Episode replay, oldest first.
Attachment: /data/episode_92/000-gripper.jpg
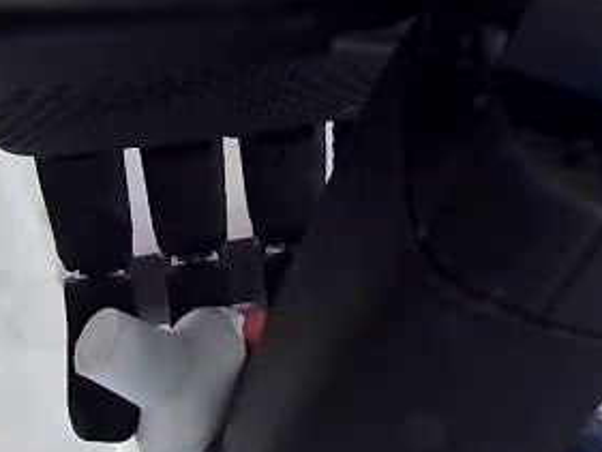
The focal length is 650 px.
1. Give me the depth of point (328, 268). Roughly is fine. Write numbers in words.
Six centimetres.
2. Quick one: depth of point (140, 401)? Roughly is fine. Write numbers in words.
Ten centimetres.
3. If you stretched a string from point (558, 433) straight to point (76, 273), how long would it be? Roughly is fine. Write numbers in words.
Ten centimetres.
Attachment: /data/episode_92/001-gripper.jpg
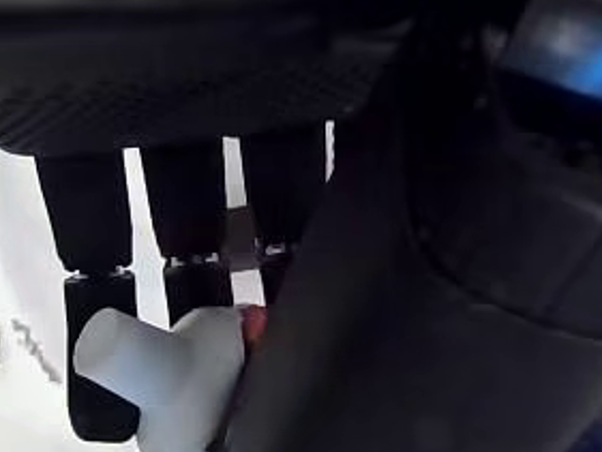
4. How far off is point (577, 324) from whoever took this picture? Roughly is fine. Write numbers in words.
Six centimetres.
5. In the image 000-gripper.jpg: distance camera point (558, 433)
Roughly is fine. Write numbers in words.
Six centimetres.
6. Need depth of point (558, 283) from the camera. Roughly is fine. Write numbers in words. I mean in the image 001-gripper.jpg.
Five centimetres.
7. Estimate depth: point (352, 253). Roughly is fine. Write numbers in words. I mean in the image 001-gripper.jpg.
Six centimetres.
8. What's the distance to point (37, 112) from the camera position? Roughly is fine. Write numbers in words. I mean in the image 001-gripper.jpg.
Eight centimetres.
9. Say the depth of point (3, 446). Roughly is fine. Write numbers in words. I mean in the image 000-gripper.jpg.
Thirty-nine centimetres.
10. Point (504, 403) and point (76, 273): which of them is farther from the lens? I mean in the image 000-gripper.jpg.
Point (76, 273).
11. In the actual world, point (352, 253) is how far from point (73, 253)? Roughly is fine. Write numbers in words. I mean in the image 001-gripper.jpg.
Nine centimetres.
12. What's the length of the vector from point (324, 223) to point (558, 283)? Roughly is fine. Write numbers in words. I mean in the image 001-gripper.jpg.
Two centimetres.
